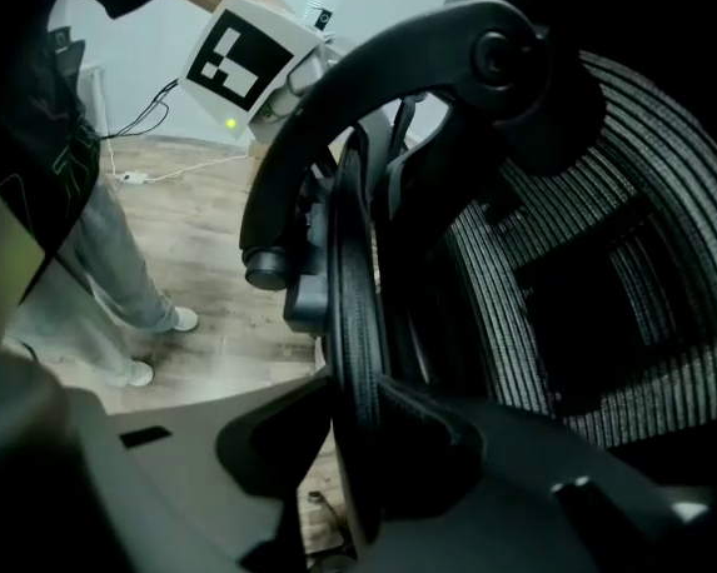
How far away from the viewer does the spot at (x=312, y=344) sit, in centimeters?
The spot at (x=312, y=344) lies at roughly 101.8 cm from the camera.
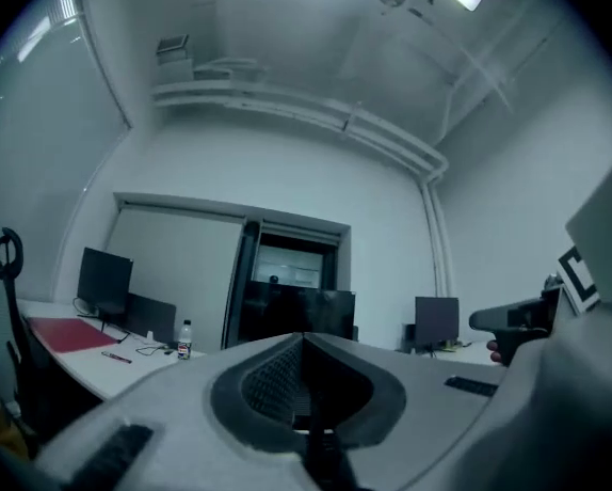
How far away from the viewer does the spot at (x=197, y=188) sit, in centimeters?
The spot at (x=197, y=188) lies at roughly 111.2 cm from the camera.
